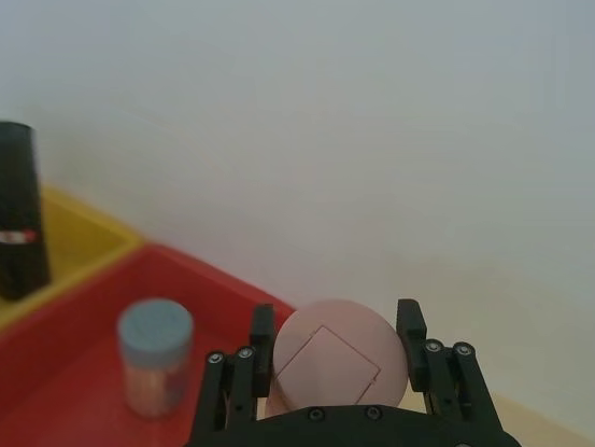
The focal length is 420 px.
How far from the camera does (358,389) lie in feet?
0.444

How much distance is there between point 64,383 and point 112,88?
0.239m

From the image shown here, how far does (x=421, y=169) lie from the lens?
0.269 meters

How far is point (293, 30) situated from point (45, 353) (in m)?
0.292

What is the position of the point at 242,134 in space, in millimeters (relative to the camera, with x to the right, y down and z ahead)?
(-41, -68, 324)

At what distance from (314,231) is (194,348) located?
0.497 feet

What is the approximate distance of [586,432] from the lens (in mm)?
282

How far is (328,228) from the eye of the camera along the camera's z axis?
32.4 cm

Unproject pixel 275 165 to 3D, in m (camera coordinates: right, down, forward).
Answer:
(-0.016, -0.044, 0.323)

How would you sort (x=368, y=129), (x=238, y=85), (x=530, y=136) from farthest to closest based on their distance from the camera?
(x=238, y=85) > (x=368, y=129) > (x=530, y=136)

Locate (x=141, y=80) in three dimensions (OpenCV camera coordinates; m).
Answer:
(-0.125, -0.115, 0.343)

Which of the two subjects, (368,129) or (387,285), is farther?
(387,285)

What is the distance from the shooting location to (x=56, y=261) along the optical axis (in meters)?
0.428

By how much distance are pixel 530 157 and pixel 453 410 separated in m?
0.173

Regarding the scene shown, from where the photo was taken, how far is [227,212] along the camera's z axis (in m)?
0.362

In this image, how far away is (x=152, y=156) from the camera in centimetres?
37.2

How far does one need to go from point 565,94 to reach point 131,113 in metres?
0.318

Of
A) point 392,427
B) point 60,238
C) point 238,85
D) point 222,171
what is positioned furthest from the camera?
point 60,238

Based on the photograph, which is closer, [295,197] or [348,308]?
[348,308]

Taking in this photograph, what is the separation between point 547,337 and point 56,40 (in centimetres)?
44.5

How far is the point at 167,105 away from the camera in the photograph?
0.343 metres

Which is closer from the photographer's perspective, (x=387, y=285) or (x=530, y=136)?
(x=530, y=136)

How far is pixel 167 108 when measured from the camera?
344mm
